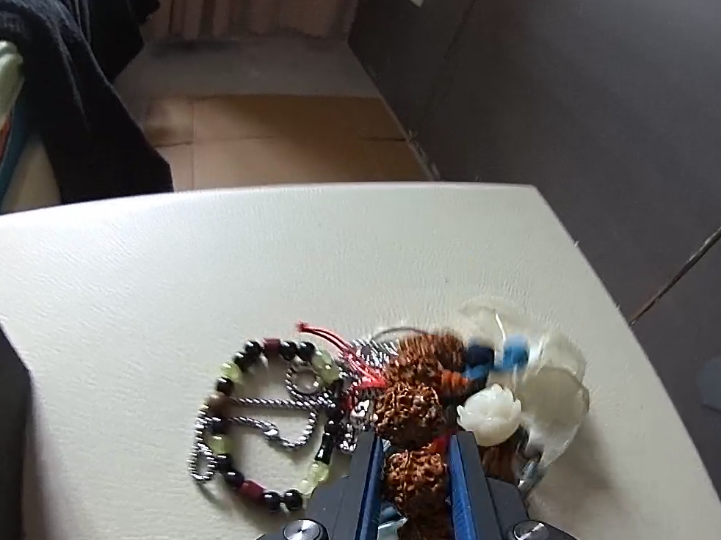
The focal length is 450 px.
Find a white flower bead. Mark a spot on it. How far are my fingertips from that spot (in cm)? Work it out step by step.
Where the fingertips would meet: pixel (411, 445), depth ≈ 13.1 cm
White flower bead: pixel (488, 414), depth ≈ 12.7 cm
Forward = object depth - fingertip depth = 12.7 - 13.1 = -0.4 cm
Right of the fingertips ≈ 2.2 cm
Down from the fingertips ≈ -1.0 cm
Distance = sqrt(forward^2 + right^2 + down^2) = sqrt((-0.4)^2 + 2.2^2 + (-1.0)^2) = 2.4 cm
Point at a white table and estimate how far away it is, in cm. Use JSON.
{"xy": [131, 288], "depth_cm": 17.3}
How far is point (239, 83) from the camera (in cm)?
106.7
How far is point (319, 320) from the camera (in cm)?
19.7
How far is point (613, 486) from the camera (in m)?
0.19
